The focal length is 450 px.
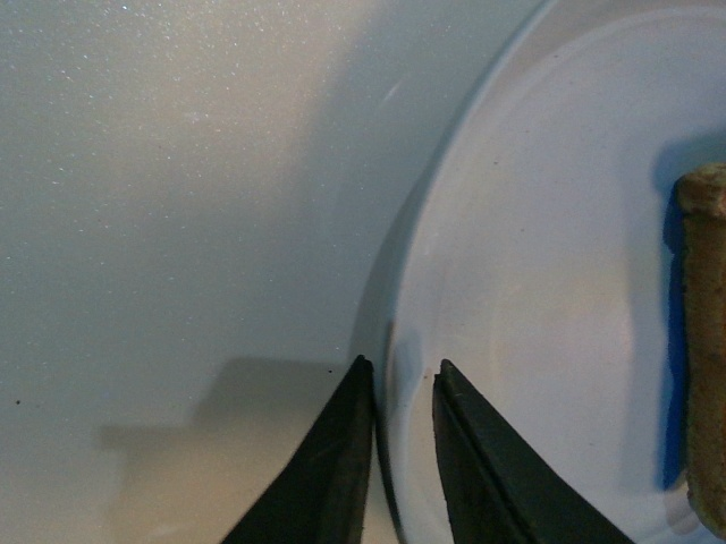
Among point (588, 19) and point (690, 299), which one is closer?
point (588, 19)

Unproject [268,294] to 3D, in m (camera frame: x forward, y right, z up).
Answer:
(0.098, -0.020, -0.003)

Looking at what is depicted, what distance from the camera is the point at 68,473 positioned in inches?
3.65

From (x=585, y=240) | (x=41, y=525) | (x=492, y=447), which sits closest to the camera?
(x=492, y=447)

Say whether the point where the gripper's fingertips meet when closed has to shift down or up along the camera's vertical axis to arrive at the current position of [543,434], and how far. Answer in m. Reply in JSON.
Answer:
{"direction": "down", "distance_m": 0.022}

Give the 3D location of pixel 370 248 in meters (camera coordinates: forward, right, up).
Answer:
(0.101, 0.002, 0.007)

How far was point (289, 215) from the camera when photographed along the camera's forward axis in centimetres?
9.6

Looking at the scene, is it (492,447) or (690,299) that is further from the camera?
(690,299)

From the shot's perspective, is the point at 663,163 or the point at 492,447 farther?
the point at 663,163

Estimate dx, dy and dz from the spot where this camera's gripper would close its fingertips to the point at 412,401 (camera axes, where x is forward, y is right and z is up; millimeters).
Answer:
(7, 3, -8)

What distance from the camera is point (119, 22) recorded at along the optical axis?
8.2 cm

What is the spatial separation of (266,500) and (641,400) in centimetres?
12.1

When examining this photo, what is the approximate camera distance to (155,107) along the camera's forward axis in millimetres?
86

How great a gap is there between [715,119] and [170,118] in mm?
138

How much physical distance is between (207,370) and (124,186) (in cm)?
4.1

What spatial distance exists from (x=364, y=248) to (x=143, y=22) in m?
0.061

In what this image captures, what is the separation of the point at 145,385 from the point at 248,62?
6.9cm

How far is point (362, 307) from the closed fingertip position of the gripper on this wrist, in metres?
0.017

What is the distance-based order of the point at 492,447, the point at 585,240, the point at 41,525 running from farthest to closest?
the point at 585,240, the point at 41,525, the point at 492,447

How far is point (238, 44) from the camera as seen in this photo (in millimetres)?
88

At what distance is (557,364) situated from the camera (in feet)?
0.399

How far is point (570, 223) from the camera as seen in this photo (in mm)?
113

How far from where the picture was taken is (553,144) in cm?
10.7

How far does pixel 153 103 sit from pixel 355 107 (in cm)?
4.0

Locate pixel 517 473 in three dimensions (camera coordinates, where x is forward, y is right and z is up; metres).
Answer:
(0.067, 0.023, -0.029)

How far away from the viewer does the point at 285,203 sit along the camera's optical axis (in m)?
0.096

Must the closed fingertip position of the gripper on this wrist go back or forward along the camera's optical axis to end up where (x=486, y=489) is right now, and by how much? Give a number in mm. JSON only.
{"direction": "back", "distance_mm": 33}
